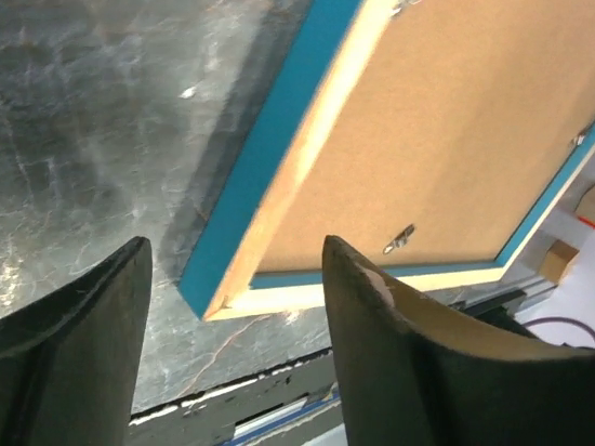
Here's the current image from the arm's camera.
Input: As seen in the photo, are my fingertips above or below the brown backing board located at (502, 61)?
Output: below
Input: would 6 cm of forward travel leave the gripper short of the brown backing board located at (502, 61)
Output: yes
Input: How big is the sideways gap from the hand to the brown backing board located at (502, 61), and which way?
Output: 5 in to the right
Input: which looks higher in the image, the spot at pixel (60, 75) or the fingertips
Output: the spot at pixel (60, 75)
